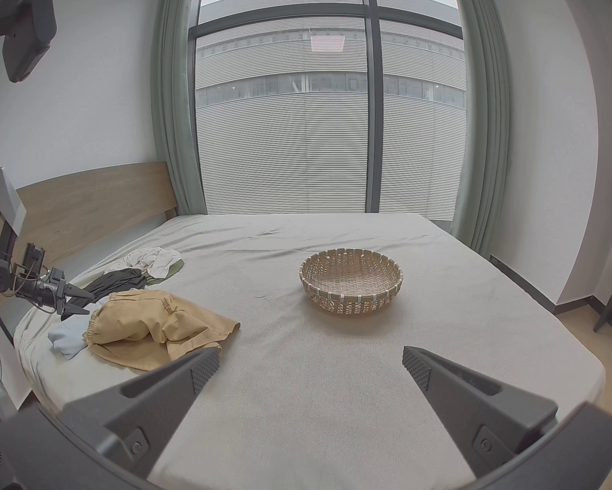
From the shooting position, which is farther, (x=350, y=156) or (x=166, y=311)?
(x=350, y=156)

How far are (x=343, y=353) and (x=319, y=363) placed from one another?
52 mm

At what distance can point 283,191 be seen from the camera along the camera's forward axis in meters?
1.535

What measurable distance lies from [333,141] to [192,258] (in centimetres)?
123.5

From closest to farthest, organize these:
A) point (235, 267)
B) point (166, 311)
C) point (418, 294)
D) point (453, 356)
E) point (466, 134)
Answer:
point (453, 356)
point (166, 311)
point (418, 294)
point (235, 267)
point (466, 134)

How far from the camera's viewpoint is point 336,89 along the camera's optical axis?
1.236m

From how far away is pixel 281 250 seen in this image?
2.735ft

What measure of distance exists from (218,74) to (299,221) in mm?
1396

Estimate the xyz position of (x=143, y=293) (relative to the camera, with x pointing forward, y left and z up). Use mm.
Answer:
(415, 419, -121)

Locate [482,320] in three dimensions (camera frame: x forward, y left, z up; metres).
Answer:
(0.382, -0.454, -0.190)

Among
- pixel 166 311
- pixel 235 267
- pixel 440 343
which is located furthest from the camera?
pixel 235 267

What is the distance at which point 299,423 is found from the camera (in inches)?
9.49

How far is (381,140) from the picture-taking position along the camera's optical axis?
1.245 m

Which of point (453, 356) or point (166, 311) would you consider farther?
point (166, 311)

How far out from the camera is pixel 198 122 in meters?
1.383

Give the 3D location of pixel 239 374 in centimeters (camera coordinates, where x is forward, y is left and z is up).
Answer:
(32.7, 12.9, -24.5)

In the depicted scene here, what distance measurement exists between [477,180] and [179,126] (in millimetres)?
2254

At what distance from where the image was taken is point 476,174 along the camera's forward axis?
1126 millimetres

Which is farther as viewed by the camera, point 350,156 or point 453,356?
point 350,156

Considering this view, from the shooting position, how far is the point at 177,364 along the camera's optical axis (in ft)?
0.216

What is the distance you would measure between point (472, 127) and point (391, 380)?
165.7cm

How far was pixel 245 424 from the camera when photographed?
23.7cm

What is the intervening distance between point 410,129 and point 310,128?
733 millimetres
